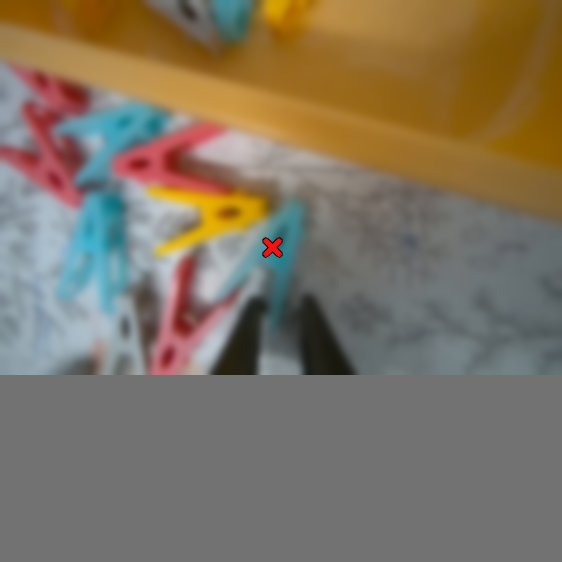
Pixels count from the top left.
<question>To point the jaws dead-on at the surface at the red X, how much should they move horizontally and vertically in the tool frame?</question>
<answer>0.4 cm left, 2.4 cm up</answer>
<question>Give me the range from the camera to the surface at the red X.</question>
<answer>9.4 cm</answer>
